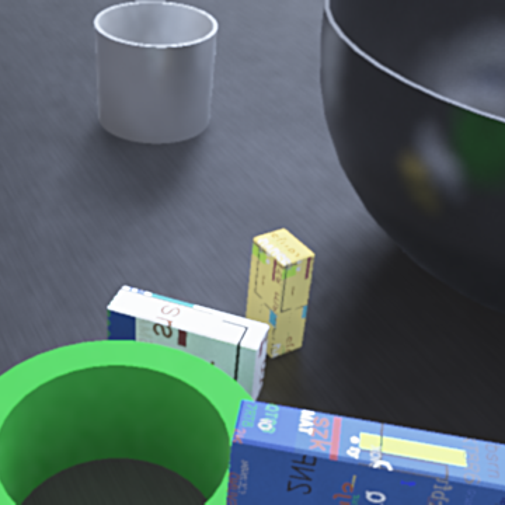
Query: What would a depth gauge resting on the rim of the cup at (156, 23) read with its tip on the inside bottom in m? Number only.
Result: 0.061
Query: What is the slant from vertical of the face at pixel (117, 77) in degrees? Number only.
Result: 1
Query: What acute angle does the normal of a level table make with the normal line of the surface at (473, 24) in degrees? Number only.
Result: 77
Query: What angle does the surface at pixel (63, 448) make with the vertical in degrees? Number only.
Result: 0
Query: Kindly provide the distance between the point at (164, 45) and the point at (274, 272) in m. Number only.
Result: 0.201
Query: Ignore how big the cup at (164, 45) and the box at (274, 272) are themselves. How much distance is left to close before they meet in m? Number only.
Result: 0.179
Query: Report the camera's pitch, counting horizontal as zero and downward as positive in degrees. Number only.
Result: 34
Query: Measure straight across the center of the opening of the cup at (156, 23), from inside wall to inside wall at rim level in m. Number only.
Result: 0.071
